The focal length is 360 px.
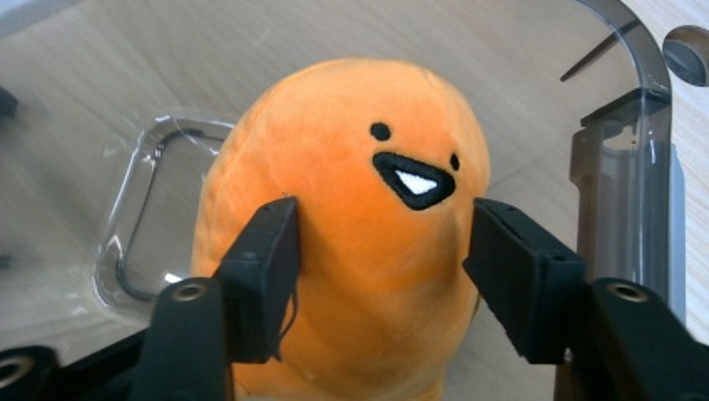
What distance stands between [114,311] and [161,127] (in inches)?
4.43

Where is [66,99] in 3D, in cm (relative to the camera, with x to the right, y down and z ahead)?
(-18.4, -6.5, 23.1)

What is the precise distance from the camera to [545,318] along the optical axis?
0.070 meters

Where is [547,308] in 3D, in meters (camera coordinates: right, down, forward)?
(0.037, 0.021, 0.070)

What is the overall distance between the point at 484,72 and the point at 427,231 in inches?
7.54

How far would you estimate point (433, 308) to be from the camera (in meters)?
0.123

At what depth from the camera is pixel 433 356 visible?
0.128m

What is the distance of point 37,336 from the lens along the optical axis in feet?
0.657

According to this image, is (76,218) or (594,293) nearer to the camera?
(594,293)

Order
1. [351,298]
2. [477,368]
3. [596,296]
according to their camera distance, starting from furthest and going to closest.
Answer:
[477,368]
[351,298]
[596,296]

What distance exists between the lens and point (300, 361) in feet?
0.341

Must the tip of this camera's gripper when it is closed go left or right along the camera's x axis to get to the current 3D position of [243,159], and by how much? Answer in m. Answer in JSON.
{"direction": "left", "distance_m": 0.040}

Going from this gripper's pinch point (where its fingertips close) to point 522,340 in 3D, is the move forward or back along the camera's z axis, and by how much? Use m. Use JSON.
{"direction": "back", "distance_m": 0.039}

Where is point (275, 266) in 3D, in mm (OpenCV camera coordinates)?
(-16, 14, 75)

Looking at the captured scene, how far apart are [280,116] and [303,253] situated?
3.9 centimetres

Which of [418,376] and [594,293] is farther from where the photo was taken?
[418,376]

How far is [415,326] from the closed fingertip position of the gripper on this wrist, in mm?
39

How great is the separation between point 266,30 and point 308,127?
0.167m

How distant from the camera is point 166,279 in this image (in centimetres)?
20.8

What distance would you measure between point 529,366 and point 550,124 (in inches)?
6.06

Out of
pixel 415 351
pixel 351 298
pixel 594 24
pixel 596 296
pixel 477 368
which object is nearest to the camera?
pixel 596 296

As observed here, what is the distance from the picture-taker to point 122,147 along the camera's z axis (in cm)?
22.6

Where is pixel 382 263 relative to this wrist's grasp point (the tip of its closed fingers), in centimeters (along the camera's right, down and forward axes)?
(0.0, 1.4, 0.4)

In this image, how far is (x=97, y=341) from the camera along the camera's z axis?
201 mm

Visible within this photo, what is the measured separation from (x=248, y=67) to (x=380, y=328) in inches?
7.59

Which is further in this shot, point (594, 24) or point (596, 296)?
point (594, 24)

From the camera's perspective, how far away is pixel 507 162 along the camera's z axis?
0.235m
